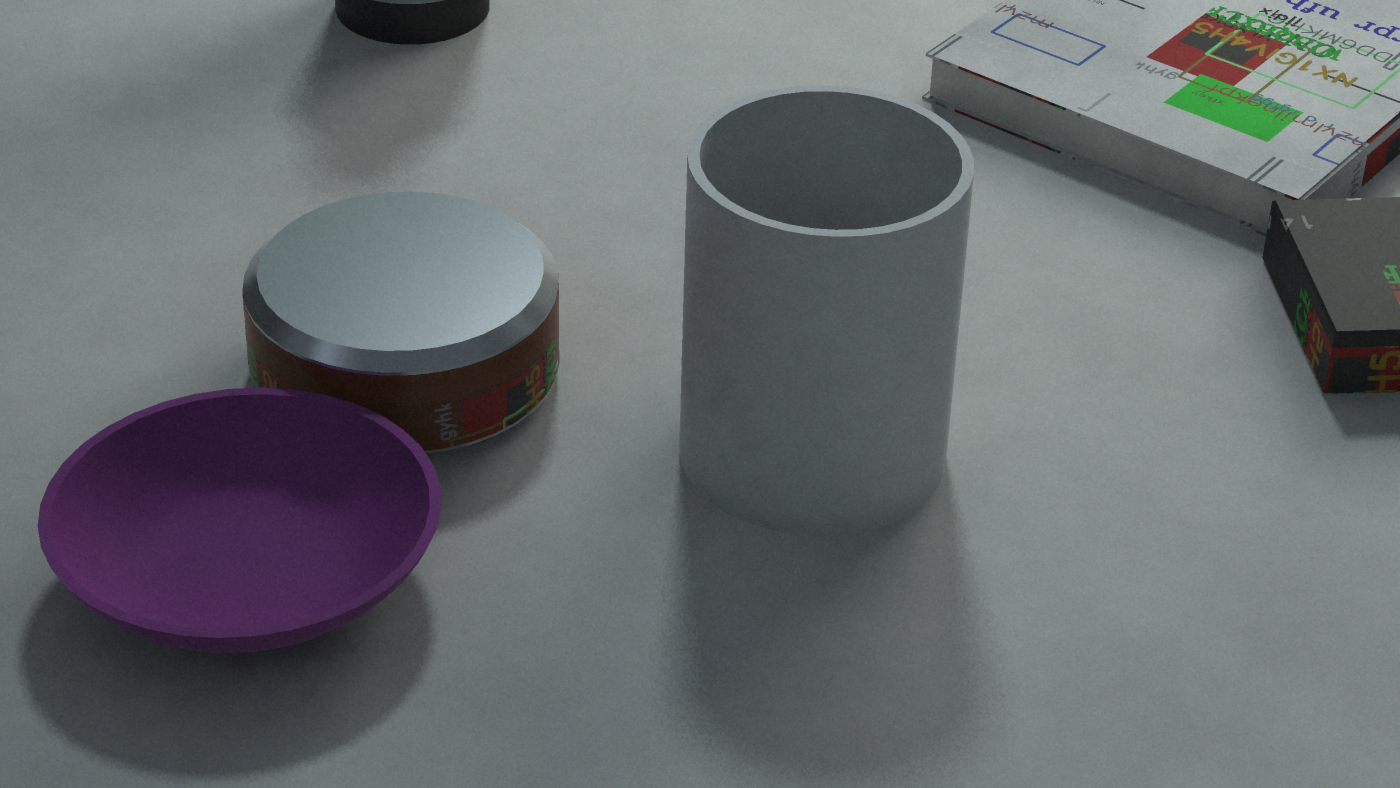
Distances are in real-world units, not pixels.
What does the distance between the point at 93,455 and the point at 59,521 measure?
2.5cm

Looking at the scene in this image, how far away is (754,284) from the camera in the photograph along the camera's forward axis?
697 millimetres

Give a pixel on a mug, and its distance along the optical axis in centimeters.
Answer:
[821, 311], 69.6 centimeters

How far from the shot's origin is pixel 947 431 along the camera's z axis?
0.75 meters

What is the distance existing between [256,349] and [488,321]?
63mm

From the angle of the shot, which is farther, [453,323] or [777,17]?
[777,17]

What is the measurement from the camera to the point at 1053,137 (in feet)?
2.93

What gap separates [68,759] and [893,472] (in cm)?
21.8

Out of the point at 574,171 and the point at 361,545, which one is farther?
the point at 574,171

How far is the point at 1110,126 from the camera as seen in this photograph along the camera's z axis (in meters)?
0.88

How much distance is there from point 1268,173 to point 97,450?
35.7 centimetres

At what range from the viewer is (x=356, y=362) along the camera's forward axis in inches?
29.06

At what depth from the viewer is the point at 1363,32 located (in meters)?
0.93

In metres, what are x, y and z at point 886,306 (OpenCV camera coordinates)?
(0.046, -0.021, 0.698)

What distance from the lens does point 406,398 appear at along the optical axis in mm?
743

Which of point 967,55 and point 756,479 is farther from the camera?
point 967,55

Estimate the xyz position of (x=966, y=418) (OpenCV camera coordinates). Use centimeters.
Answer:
(7.3, 0.7, 78.0)

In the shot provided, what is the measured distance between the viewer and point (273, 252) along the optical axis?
774 mm
